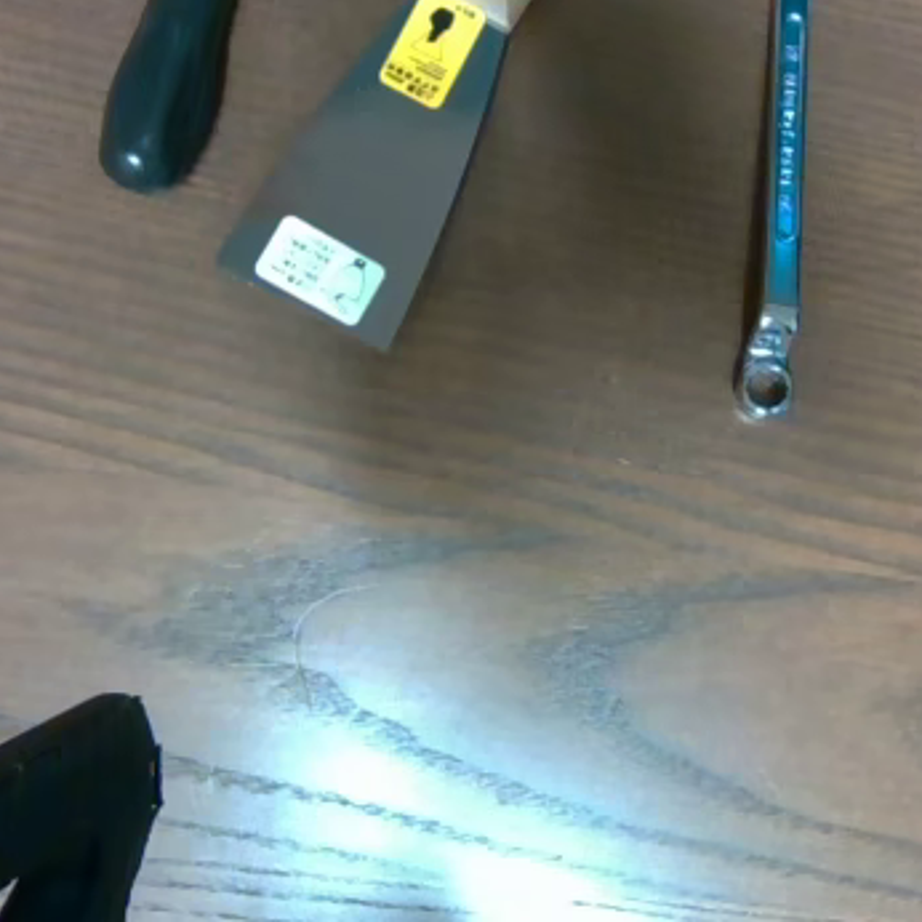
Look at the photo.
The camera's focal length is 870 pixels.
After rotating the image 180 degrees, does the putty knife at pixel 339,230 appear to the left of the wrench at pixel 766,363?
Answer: no
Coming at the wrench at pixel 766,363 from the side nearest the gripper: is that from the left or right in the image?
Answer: left
